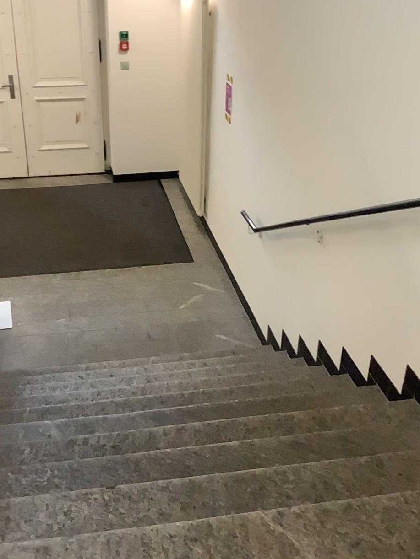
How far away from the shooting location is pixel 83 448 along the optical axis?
262 cm

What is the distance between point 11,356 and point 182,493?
2938 millimetres

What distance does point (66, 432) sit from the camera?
2.90 m

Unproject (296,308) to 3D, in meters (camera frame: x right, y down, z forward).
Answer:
(0.53, 0.18, 4.57)

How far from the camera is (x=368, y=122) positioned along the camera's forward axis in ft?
10.9

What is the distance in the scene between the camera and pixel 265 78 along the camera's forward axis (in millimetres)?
4850

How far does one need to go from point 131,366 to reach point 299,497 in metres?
2.51

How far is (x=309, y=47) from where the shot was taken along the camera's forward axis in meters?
3.97

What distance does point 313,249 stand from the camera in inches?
166

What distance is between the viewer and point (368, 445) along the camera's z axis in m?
2.50

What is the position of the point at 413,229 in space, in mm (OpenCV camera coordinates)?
(830, -207, 3031)

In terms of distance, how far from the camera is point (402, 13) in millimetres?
2896

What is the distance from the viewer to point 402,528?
1874 mm

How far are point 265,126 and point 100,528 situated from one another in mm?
3526

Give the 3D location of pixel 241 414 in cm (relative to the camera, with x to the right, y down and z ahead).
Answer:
(13, 56, 310)
